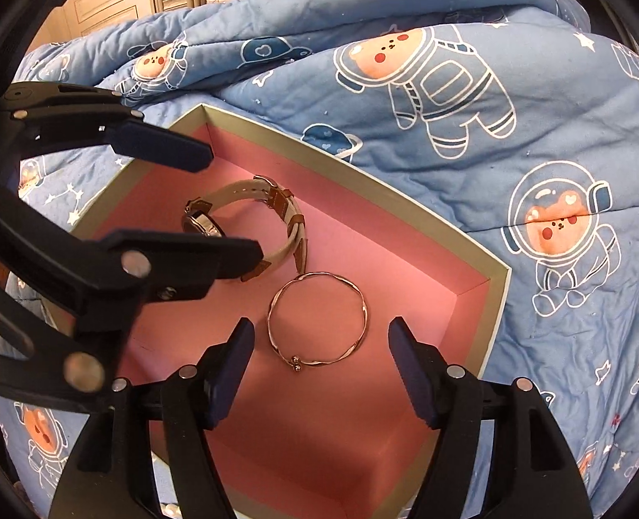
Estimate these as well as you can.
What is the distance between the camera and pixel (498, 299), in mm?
95 mm
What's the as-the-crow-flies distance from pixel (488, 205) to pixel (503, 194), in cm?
1.2 cm
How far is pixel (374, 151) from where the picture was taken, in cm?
15.5 cm
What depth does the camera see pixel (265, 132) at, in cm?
12.0 cm
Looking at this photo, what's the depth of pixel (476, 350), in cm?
9.1 cm
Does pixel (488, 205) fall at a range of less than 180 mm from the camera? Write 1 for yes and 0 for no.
1
